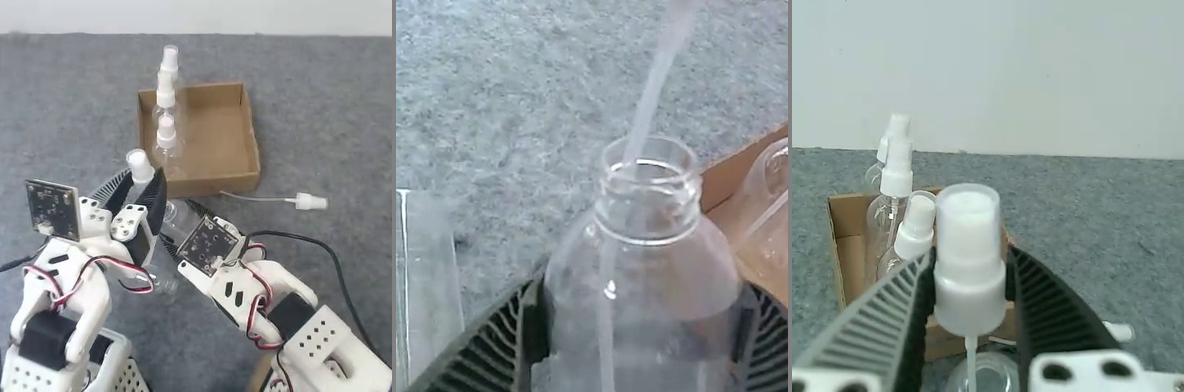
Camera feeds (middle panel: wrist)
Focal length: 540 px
Could you estimate how far the surface at (443, 237) is from the camera? -> roughly 25.0 centimetres
What's the length of the vector from the surface at (526, 80) to the surface at (438, 12)? -> roughly 7.6 centimetres
Guess how far the surface at (554, 233) is from the lens. -> roughly 26.4 centimetres
If I'm looking through this camera, how far away is the surface at (597, 371)? -> roughly 12.4 centimetres
In this picture, how far from the camera is the surface at (752, 315)? -> roughly 11.0 centimetres
From the surface at (443, 237), how far is the surface at (597, 371)? -> roughly 14.4 centimetres
Give me the range from the camera to the surface at (438, 12). -> roughly 34.9 centimetres
How far is the surface at (526, 80) from me, looking through this camera? -> roughly 32.7 centimetres
